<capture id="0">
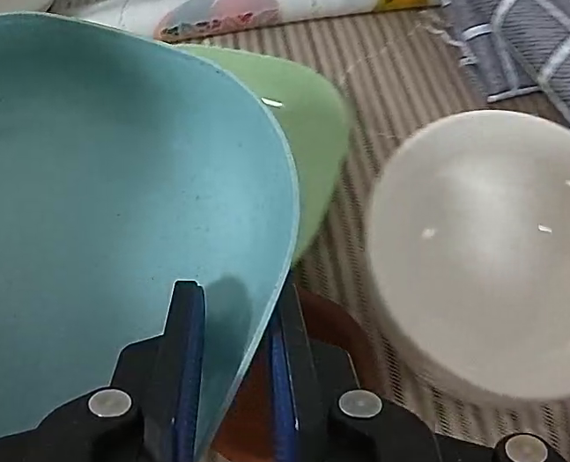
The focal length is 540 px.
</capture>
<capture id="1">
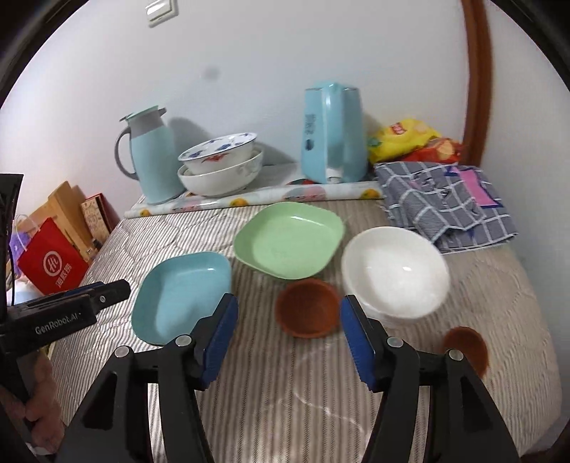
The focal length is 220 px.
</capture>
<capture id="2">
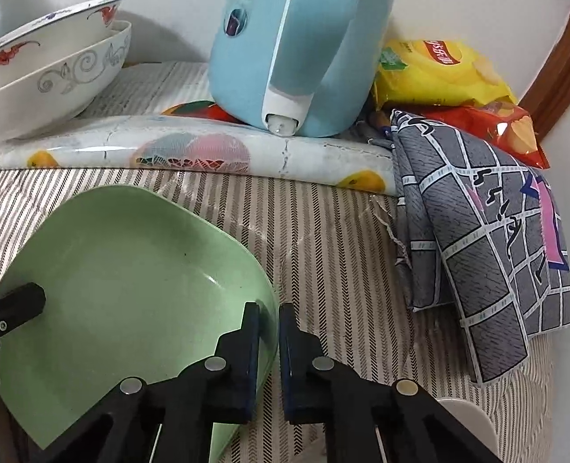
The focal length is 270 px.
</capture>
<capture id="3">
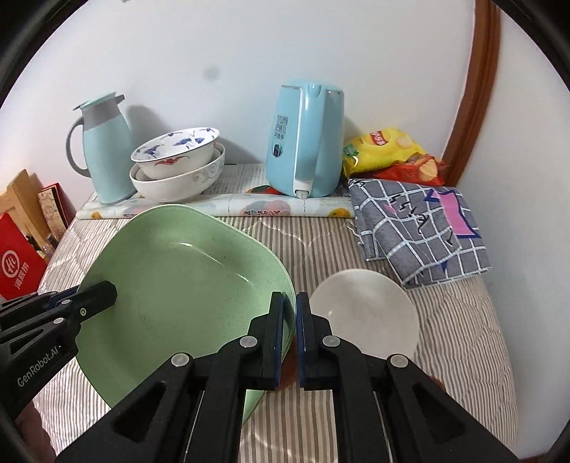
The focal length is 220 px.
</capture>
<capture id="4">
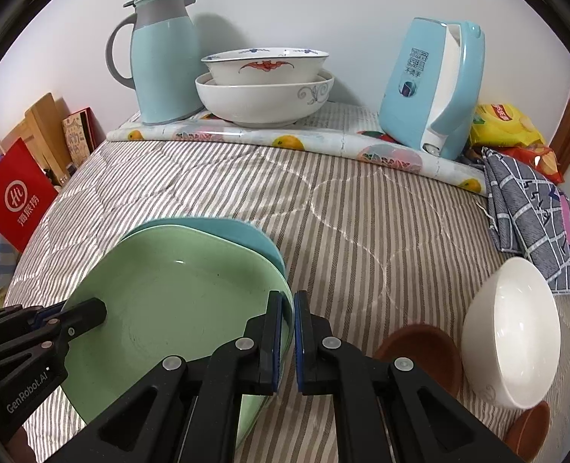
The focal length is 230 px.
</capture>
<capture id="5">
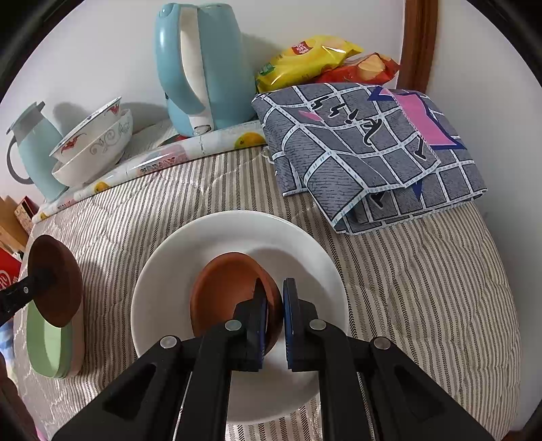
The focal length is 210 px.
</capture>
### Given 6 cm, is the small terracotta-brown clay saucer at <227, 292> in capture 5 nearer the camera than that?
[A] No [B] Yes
[A]

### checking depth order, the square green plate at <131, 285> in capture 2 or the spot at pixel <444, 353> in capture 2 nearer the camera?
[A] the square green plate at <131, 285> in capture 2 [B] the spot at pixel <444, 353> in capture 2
[A]

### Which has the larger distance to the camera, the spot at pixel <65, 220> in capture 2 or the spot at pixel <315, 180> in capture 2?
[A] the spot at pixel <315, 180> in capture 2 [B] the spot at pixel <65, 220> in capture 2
[A]

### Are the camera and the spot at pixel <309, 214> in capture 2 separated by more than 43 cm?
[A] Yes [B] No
[B]

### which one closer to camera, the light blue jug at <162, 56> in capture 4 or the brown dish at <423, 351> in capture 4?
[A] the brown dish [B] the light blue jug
[A]

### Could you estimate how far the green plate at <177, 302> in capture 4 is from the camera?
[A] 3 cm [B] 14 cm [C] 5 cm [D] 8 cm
[B]

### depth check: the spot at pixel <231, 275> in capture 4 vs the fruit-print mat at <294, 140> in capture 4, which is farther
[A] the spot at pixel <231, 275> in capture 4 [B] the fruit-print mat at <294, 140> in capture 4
[B]

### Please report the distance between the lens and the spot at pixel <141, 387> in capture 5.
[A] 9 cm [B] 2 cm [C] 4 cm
[C]

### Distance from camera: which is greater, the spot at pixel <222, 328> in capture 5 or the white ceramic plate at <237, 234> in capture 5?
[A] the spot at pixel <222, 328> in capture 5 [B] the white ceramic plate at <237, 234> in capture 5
[B]

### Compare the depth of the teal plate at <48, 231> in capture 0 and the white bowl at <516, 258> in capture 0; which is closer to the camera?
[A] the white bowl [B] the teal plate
[B]

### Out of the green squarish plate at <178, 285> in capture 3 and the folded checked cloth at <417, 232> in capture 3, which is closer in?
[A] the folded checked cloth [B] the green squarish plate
[B]

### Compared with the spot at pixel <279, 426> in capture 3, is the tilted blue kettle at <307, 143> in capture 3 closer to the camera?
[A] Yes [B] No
[B]

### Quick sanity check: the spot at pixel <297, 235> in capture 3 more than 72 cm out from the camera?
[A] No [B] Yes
[A]

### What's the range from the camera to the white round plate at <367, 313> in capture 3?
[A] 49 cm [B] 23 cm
[B]

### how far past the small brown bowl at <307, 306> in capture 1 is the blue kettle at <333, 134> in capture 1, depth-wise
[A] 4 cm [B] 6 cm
[B]

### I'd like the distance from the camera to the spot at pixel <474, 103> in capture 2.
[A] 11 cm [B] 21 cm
[B]

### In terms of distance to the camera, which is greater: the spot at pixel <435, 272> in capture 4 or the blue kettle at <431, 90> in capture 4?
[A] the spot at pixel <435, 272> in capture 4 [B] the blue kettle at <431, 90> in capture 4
[B]

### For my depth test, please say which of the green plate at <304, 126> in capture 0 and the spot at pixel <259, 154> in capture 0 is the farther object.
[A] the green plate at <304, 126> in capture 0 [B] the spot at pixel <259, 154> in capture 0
[A]

